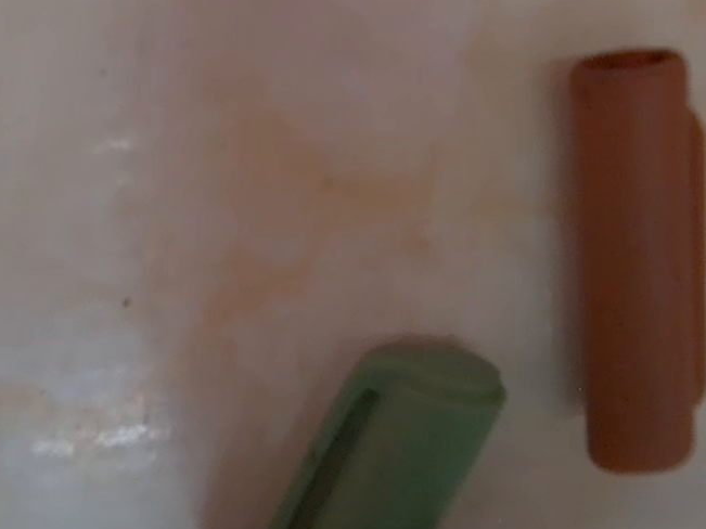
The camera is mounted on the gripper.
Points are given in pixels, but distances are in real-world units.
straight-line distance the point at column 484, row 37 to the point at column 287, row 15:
2.1 centimeters.
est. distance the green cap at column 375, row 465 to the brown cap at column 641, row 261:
3.7 centimeters.
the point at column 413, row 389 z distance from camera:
8.5 centimeters.
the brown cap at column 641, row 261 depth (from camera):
7.6 centimeters.
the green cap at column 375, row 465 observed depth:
8.8 centimeters.
